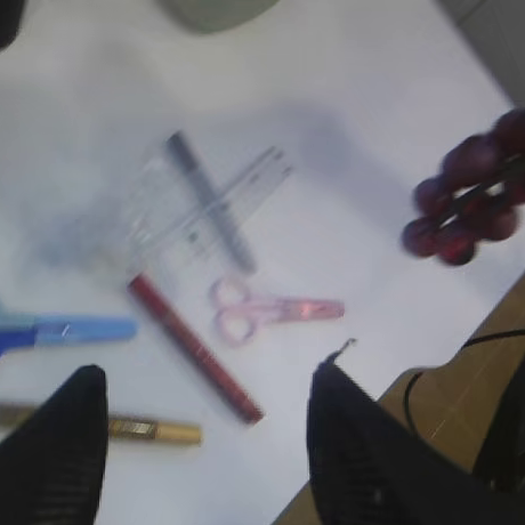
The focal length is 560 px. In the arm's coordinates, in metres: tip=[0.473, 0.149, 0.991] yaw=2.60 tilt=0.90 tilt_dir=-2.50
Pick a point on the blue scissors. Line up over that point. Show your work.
Blue scissors: at (22, 337)
Going straight down, the gripper lands at: (19, 475)
Gap right in the image ≈ -0.011 m
Gap up in the image ≈ 0.077 m
Image right, in the arm's axes = (cos(yaw), sin(yaw)) = (cos(2.60), sin(2.60)) = (-0.857, 0.516)
Image up, in the arm's axes = (-sin(yaw), cos(yaw)) = (-0.516, -0.857)
Move = gap right * image right + gap up * image up = -0.011 * (-0.857, 0.516) + 0.077 * (-0.516, -0.857) = (-0.030, -0.072) m
New position = tip + move = (0.473, 0.149) + (-0.030, -0.072) = (0.443, 0.077) m
Length of the move = sqrt((-0.030)^2 + (-0.072)^2) = 0.078 m
Lined up before moving (within 0.02 m)? 0.078 >= 0.02, so no
